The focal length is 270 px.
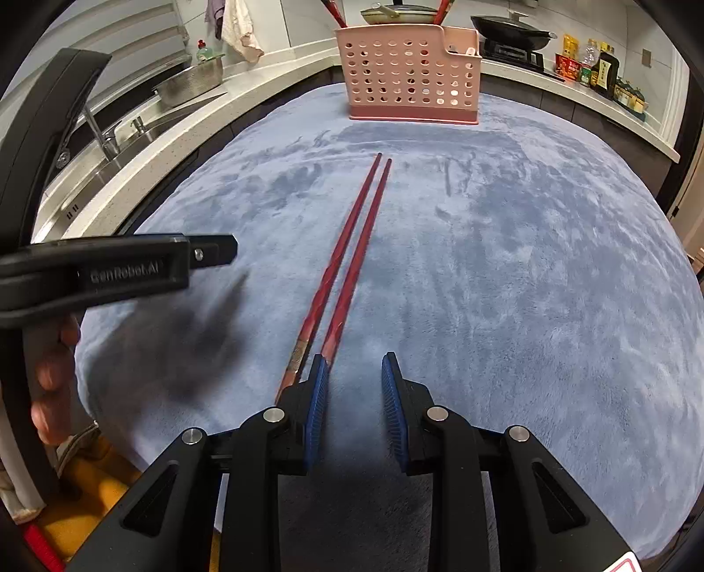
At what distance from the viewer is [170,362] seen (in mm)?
149

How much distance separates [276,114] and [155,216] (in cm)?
28.9

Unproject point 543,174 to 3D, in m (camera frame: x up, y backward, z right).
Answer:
(0.123, -0.208, 0.193)

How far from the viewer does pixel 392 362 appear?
11.3 cm

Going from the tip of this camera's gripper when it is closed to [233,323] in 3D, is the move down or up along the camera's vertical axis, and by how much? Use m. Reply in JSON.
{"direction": "up", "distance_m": 0.019}

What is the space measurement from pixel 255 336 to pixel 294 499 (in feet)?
0.312

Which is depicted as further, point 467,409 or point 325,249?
point 325,249

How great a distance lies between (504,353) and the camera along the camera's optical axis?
0.127 m

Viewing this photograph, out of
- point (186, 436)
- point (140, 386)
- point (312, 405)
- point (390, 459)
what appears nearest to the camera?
point (186, 436)

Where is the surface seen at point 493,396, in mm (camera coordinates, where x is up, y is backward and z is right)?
(-50, -117, 69)

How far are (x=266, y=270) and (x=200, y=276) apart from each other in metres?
0.060

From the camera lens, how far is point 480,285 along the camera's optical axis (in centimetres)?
15.4

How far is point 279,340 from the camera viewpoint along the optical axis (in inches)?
5.95

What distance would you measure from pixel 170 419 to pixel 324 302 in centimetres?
12.3

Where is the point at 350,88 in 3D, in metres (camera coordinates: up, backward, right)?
(0.286, -0.296, -0.004)

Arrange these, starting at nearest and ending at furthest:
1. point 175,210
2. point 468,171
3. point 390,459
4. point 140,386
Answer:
point 390,459, point 140,386, point 468,171, point 175,210

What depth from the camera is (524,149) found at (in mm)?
237

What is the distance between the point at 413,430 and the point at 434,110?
37.6 cm

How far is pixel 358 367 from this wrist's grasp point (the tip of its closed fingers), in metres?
0.007

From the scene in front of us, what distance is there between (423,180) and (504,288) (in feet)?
0.400

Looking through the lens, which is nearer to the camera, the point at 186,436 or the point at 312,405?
the point at 186,436

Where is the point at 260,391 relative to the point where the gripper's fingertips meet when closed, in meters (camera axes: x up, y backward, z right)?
(-0.015, -0.006, -0.051)

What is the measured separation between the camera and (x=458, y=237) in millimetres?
177

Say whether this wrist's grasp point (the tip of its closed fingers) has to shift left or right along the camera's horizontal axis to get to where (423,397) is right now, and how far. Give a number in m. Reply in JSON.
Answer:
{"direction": "right", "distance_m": 0.024}

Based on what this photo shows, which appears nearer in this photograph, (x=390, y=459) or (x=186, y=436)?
(x=186, y=436)

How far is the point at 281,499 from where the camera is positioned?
0.327ft

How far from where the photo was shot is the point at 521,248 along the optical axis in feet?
0.539
